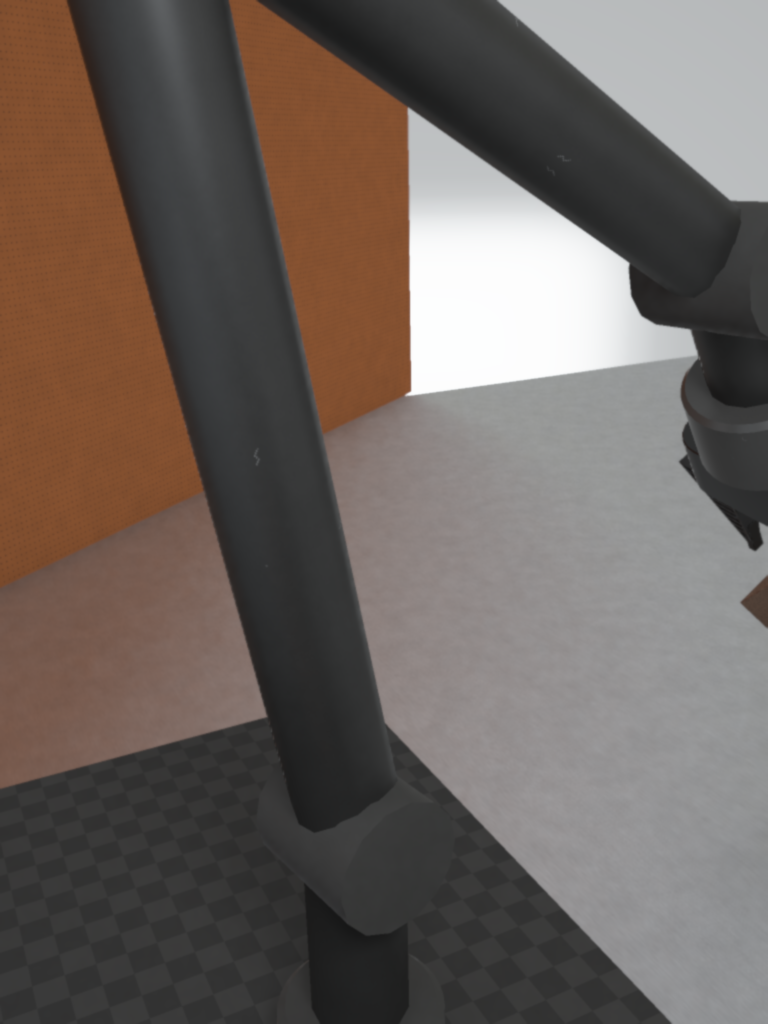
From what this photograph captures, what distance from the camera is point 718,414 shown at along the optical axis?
504 mm

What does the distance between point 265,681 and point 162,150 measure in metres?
0.192

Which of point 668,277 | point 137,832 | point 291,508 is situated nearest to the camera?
point 291,508

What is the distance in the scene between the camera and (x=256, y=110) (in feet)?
12.184

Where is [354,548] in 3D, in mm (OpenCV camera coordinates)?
(-93, 115, 3166)

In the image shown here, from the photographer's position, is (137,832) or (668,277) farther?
(137,832)

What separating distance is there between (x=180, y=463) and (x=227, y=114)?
11.077 ft

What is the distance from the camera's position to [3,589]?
9.604 feet

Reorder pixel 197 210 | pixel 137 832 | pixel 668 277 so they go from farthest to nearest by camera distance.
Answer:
pixel 137 832 > pixel 668 277 > pixel 197 210

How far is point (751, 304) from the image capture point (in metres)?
0.428

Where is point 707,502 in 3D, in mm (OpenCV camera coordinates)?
(1122, -33, 3495)

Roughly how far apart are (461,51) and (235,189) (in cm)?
9.4

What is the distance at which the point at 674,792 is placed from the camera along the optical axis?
193.4 centimetres

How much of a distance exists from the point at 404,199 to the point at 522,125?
4691mm

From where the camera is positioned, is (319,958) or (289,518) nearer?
(289,518)

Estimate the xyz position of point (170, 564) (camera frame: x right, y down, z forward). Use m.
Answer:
(-0.652, 0.160, 3.077)

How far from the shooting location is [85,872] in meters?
0.606

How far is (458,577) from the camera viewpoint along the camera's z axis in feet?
9.620

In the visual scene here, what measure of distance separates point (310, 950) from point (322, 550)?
0.665ft

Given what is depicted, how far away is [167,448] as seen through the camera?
11.564 feet

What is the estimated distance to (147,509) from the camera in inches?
136.78

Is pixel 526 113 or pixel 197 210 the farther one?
pixel 526 113

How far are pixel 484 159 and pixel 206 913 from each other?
43.1 centimetres
